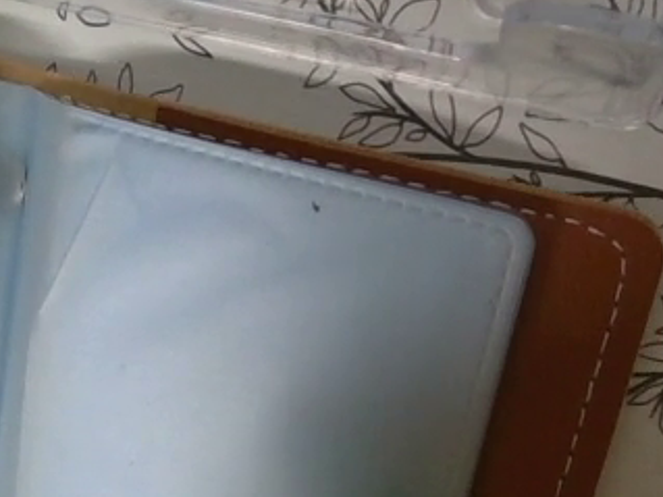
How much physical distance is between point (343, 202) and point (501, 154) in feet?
0.061

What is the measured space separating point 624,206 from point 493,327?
19 millimetres

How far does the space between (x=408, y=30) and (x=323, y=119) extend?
0.046 feet

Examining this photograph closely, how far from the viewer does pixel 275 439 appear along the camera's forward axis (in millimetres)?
91

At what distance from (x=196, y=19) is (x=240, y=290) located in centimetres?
3.3

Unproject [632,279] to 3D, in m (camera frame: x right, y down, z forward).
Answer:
(0.032, 0.003, 0.085)

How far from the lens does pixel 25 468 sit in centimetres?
10.2

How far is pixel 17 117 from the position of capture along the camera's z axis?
9.8 cm

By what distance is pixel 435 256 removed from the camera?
0.084 meters

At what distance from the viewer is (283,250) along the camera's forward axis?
88 millimetres

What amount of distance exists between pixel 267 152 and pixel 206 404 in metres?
0.030

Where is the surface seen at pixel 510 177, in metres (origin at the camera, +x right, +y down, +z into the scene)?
(0.020, -0.008, 0.090)

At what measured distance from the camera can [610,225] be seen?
8.5 cm

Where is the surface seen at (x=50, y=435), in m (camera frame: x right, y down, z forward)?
(-0.035, 0.023, 0.100)

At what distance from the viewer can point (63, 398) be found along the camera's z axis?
0.326ft

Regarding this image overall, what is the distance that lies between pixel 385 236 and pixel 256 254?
0.015 m

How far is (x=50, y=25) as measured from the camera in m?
0.105

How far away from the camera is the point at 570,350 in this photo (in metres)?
0.086
